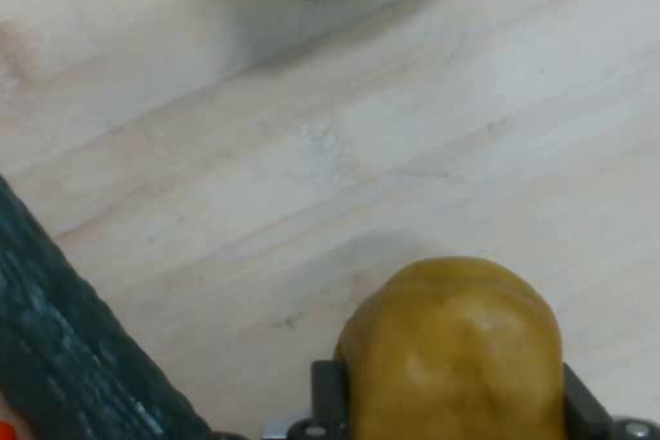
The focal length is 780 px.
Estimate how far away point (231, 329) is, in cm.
22.9
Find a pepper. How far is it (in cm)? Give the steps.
Location: (452, 353)
Edges: (349, 400), (562, 383)
Span in the image = sqrt((562 - 349)^2 + (400 - 383)^2) = 214 px
Physical span ≈ 4.1 cm
Distance from the camera = focal length * physical span / span in the image = 780 * 4.1 / 214 = 14.9 cm
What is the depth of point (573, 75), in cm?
23.3
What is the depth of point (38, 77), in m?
0.243
